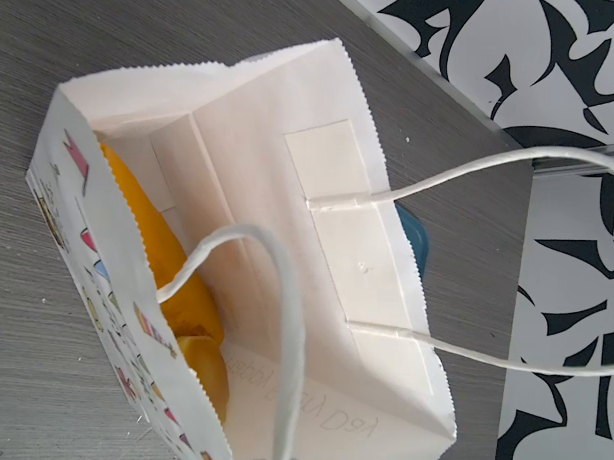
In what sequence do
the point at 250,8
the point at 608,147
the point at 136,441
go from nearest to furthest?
the point at 136,441, the point at 250,8, the point at 608,147

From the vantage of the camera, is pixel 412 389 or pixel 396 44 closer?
pixel 412 389

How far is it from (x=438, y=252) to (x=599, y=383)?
1.239 ft

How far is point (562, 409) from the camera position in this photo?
0.818 m

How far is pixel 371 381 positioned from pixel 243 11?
1.328 ft

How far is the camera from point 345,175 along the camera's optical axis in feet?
0.711

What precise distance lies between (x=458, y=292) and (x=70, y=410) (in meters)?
0.611

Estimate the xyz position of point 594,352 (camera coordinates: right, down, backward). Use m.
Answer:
(0.507, 0.208, -0.810)

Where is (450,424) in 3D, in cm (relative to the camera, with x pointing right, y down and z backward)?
(7.3, 9.5, -22.5)

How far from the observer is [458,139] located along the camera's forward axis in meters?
0.758

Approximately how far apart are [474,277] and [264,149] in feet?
2.114

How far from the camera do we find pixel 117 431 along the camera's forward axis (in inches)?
14.78

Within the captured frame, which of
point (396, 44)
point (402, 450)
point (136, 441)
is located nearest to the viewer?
point (402, 450)

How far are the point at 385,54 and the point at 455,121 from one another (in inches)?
7.52

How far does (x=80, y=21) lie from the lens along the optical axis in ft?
1.204

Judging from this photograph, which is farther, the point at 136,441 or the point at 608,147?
the point at 608,147

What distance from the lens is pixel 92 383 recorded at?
0.363 m

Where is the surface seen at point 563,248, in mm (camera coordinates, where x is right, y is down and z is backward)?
(494, 37, -887)

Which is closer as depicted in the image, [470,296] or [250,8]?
[250,8]

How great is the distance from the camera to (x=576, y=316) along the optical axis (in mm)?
844

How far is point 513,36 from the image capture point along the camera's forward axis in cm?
64.9

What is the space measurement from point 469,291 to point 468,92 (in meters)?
0.322

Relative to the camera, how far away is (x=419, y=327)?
0.223 metres
